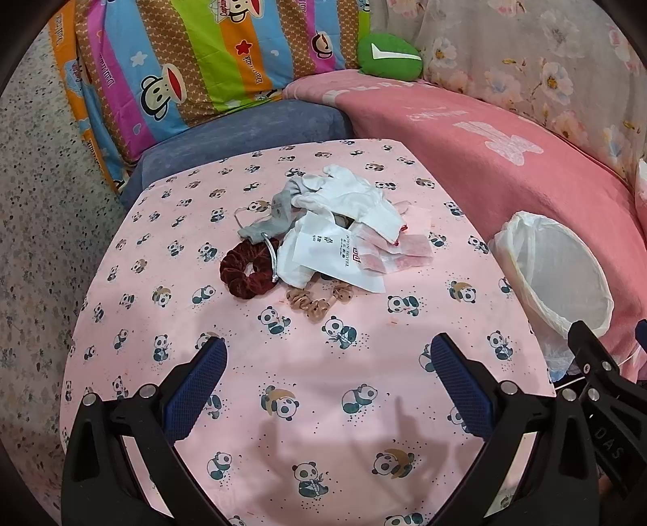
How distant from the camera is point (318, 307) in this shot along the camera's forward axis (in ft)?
0.817

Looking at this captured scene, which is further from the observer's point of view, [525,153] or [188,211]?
[525,153]

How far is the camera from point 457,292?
0.255 metres

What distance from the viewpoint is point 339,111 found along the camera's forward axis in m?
0.743

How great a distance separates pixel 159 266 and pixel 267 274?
0.193 m

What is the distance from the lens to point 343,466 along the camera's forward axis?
155mm

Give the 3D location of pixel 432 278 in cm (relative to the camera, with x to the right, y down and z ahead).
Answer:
(11.8, 1.5, 27.0)

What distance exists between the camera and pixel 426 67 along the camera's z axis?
902mm

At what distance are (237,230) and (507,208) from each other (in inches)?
20.35

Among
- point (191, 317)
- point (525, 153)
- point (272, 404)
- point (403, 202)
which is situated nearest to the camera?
point (272, 404)

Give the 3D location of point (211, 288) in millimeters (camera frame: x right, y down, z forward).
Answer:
(-144, 28, 281)

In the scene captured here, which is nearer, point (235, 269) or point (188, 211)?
point (235, 269)

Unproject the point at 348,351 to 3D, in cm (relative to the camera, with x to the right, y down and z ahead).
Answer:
(1.8, 8.1, 22.5)

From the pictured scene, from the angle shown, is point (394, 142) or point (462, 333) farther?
point (394, 142)

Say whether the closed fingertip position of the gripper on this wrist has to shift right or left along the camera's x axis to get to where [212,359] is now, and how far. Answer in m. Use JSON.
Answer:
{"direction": "left", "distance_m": 0.051}

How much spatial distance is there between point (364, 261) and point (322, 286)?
54 millimetres

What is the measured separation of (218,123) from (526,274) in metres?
1.071

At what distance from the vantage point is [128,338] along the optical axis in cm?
23.5

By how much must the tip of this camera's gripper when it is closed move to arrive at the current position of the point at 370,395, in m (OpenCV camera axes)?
(0.036, 0.079, 0.065)

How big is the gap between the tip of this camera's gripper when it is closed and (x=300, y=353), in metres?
0.110

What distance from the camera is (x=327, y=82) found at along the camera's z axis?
84.8 cm

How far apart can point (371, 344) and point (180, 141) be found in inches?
34.83

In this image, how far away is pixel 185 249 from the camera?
328 mm

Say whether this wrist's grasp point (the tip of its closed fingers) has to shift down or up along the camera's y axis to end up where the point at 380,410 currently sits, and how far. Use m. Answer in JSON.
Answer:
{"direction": "down", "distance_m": 0.090}

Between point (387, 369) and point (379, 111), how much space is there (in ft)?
2.215

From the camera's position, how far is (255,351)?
229 mm

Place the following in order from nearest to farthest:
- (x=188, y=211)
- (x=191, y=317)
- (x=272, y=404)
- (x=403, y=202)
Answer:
(x=272, y=404) → (x=191, y=317) → (x=403, y=202) → (x=188, y=211)
